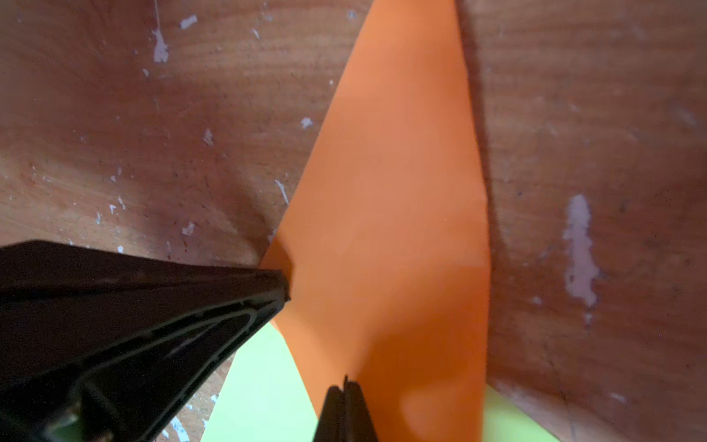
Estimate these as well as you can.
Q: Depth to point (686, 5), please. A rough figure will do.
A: I'd say 7 centimeters.
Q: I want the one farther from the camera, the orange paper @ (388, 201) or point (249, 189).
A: Farther: point (249, 189)
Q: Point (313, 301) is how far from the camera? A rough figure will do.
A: That's 12 centimeters.
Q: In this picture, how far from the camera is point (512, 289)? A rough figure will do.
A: Looks like 9 centimeters.
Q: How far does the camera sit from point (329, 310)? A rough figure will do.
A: That's 12 centimeters.
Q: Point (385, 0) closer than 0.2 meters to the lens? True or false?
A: true
